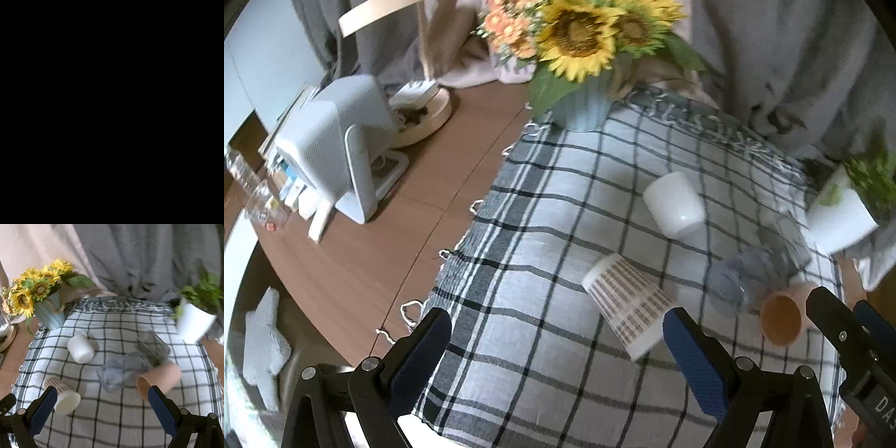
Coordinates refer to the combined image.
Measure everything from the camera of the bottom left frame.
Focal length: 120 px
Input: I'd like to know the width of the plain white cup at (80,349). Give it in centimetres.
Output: about 6.5 cm
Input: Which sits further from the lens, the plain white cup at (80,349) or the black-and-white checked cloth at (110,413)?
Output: the plain white cup
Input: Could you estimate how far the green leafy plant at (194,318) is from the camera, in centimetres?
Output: about 26.8 cm
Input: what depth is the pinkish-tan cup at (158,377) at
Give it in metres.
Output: about 0.231 m
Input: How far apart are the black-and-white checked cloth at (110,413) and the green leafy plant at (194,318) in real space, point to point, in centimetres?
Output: about 36.7 cm
